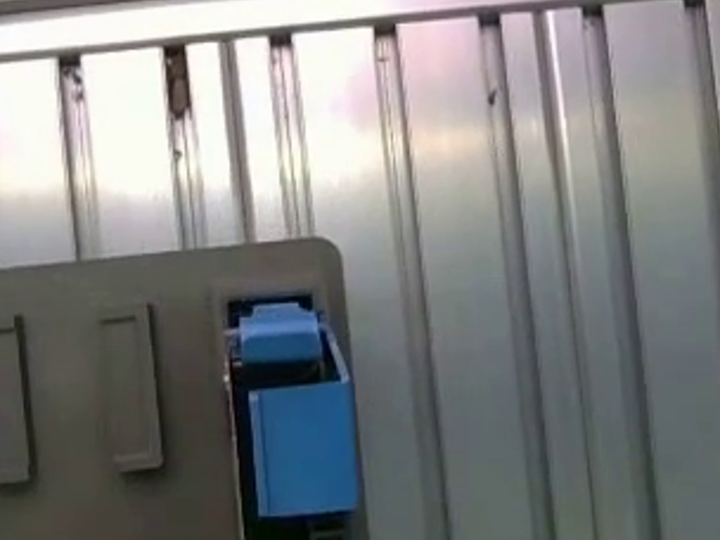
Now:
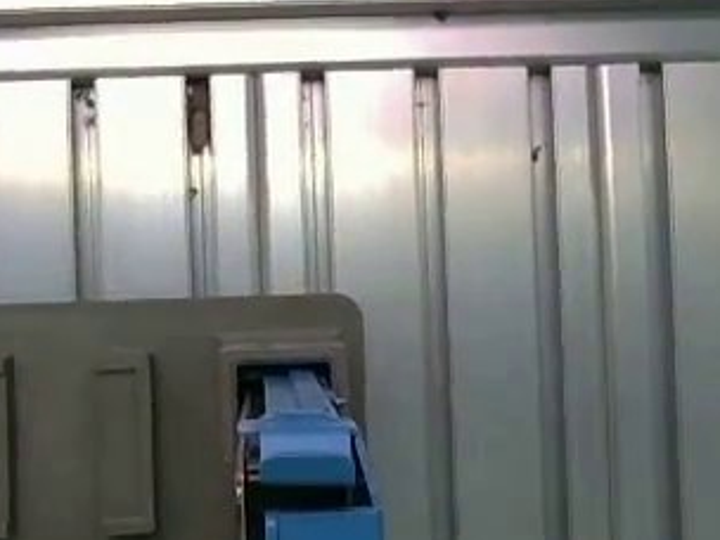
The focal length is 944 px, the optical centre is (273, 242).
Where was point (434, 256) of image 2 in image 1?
[405, 205]
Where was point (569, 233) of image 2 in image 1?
[528, 173]
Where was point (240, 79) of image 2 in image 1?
[214, 47]
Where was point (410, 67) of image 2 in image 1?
[370, 25]
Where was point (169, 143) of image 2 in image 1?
[153, 111]
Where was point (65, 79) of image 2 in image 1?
[53, 58]
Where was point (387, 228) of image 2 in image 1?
[359, 180]
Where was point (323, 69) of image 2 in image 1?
[290, 33]
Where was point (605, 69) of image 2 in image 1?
[550, 15]
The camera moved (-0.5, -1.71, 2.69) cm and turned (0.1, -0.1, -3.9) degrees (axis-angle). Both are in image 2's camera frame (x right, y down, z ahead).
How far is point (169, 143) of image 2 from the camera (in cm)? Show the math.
Same point in image 1: (153, 111)
Lens distortion: small
With the camera's turn undone = (153, 111) rotated by (-0.1, 0.1, 3.9) degrees = (164, 105)
Shift in y = 105 − 143 = -38 px
Pixels from centre = 105 − 242 = -137 px
Depth = (focal length × move down − pixels from centre × move ahead) / shift = (944 × (-1.71) − (-137) × 2.69) / (-38) = (-1614.24 − (-368.53)) / (-38) = -1245.71 / (-38) = 32.8 cm
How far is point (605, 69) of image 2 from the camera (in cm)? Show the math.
Same point in image 1: (550, 15)
Lens distortion: small
With the camera's turn undone = (550, 15) rotated by (-0.1, 0.1, 3.9) degrees = (566, 36)
Shift in x = 566 − 605 = -39 px
Pixels from centre = 566 − 273 = 293 px
Depth = (focal length × move right − pixels from centre × move ahead) / shift = (944 × (-0.5) − 293 × 2.69) / (-39) = (-472 − 788.17) / (-39) = -1260.17 / (-39) = 32.3 cm
